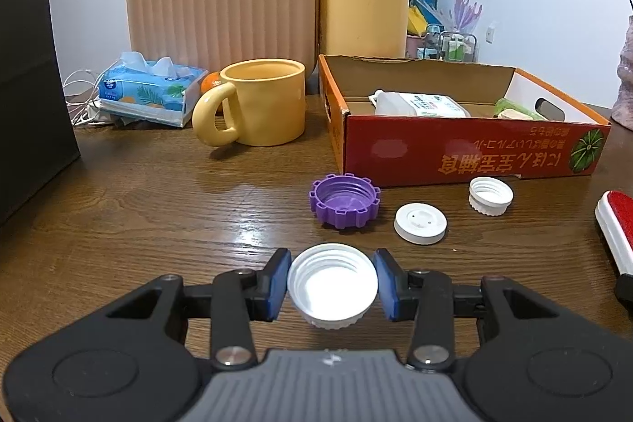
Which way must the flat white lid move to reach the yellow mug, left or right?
left
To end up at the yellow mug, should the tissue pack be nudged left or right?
right
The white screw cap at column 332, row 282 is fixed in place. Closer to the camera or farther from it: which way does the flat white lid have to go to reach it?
closer
